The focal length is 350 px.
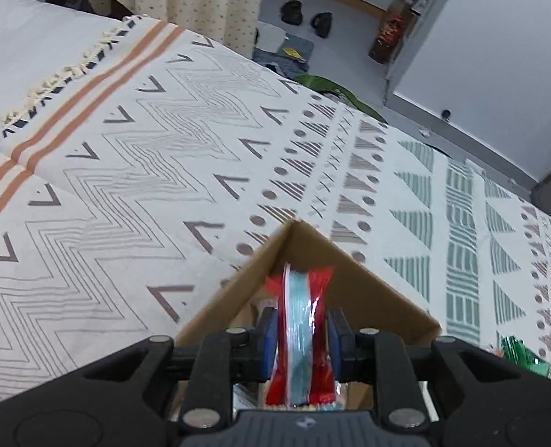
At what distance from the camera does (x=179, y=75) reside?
1.674 ft

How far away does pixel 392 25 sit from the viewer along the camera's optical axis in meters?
1.54

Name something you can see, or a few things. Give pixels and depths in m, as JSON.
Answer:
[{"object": "open cardboard box", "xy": [358, 290], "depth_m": 0.279}]

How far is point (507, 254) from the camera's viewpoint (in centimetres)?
46.6

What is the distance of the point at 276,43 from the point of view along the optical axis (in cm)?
152.1

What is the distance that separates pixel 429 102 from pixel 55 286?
1.55 m

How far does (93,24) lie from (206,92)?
0.32m

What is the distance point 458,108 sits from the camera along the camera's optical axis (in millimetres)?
1355

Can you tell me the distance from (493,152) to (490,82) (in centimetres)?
36.0

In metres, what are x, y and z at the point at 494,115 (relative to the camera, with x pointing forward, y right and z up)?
(1.293, 0.969, 0.495)

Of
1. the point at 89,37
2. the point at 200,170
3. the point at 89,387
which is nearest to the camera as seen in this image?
the point at 89,387

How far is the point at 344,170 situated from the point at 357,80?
4.117 feet

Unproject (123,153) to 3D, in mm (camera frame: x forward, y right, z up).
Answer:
(404, -190, 87)

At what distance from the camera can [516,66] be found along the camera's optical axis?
3.561ft

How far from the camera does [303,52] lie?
1528 mm

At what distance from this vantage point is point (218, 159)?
43.7 cm

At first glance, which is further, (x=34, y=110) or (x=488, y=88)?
(x=488, y=88)

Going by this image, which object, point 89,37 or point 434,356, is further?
point 89,37
